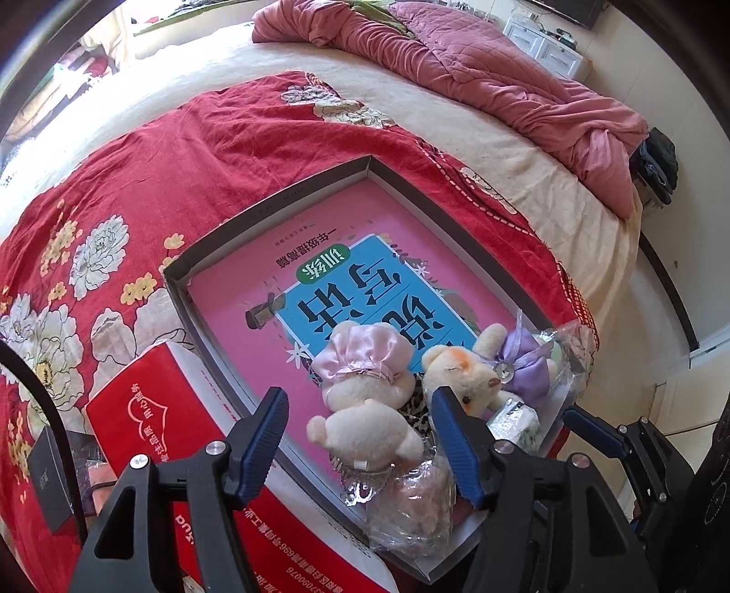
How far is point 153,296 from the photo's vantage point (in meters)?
0.198

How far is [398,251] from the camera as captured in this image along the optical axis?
244mm

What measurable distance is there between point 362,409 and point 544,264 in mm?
260

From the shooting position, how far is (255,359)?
19.2 centimetres

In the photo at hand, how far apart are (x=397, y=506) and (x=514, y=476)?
3.54 inches

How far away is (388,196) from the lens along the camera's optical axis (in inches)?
10.47

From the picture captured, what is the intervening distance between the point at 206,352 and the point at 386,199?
21.6cm

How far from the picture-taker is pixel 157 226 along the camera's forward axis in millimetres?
228

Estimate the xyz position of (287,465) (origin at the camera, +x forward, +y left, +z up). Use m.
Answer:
(0.150, 0.046, -0.089)

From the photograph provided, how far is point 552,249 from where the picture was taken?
28.7 cm

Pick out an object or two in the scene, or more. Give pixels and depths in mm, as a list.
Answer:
- tray (273, 203): 218 mm
- pink-dressed bear (365, 392): 153 mm

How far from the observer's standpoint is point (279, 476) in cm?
12.2

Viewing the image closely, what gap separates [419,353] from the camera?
212 millimetres

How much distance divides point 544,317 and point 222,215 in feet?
1.043

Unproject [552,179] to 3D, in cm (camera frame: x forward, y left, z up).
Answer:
(36.1, -33.2, 24.4)

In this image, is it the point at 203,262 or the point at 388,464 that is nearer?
the point at 388,464

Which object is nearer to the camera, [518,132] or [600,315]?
[600,315]

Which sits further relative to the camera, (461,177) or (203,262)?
(461,177)
